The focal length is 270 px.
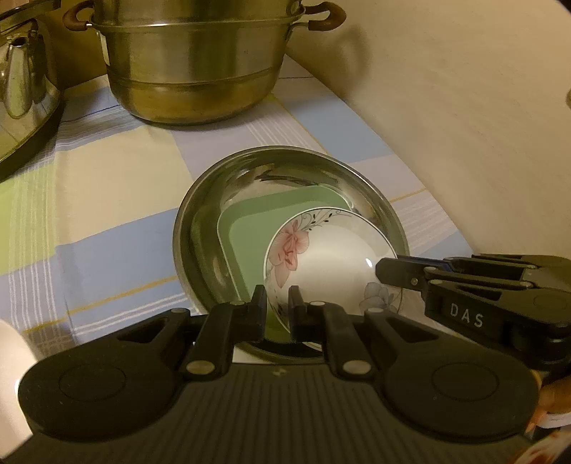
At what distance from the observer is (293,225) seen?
181 millimetres

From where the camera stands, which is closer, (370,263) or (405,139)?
(370,263)

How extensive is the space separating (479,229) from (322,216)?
27.3 cm

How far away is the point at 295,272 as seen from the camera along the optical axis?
181mm

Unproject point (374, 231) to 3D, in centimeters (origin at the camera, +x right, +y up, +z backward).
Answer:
(6.6, 0.0, -19.1)

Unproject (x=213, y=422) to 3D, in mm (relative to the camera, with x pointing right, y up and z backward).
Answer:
(-14, -38, -42)

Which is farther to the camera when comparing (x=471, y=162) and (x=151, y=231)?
(x=471, y=162)

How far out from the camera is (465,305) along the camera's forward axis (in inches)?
3.96

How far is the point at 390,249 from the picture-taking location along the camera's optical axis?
0.188 m

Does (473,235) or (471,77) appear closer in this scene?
(471,77)

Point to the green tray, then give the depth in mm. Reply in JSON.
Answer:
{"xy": [247, 229], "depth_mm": 250}

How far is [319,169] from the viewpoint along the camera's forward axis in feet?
0.916

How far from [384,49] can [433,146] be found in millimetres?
167

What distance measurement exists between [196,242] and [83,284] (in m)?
0.119

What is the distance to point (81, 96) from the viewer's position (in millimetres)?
303

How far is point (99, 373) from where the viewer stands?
0.157 feet

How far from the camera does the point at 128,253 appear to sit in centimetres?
21.5

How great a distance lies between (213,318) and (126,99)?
313 mm

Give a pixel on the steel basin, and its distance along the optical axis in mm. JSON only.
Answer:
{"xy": [200, 229], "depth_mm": 216}
